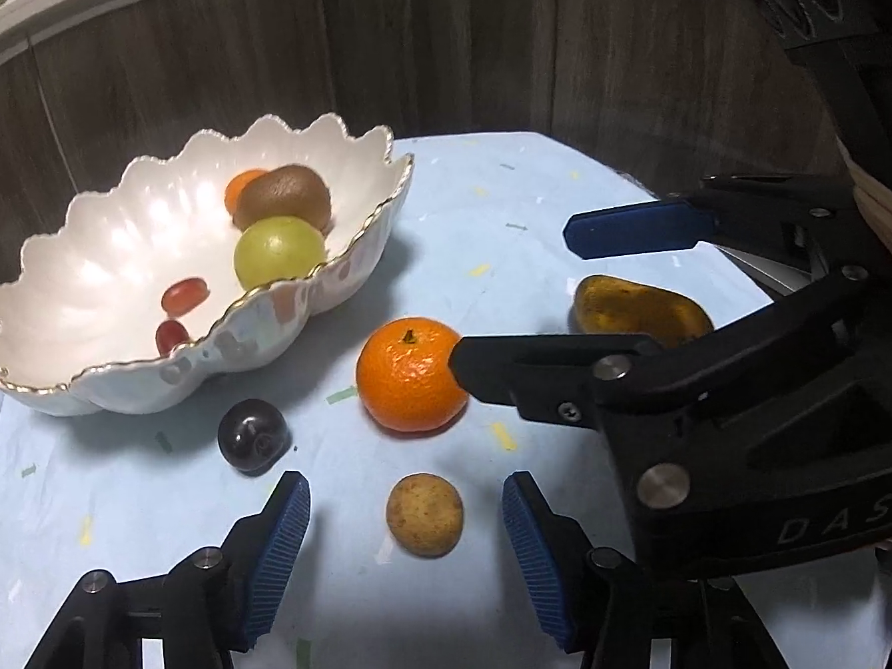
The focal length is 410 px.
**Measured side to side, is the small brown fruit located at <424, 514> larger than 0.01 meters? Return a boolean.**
True

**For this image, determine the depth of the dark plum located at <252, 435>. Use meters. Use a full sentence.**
The range from the camera to the dark plum located at <252, 435> is 0.15 meters.

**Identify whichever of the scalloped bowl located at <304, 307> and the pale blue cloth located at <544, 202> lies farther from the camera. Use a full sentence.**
Between the scalloped bowl located at <304, 307> and the pale blue cloth located at <544, 202>, the more distant from the lens is the pale blue cloth.

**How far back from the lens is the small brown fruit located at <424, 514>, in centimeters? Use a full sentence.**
The depth of the small brown fruit located at <424, 514> is 12 centimeters.

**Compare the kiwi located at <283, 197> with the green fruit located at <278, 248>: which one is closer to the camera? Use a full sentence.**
Of the green fruit located at <278, 248> and the kiwi located at <283, 197>, the one nearer the lens is the green fruit.

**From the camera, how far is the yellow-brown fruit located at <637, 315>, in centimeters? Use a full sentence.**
In camera coordinates, the yellow-brown fruit located at <637, 315> has a depth of 16 centimeters.

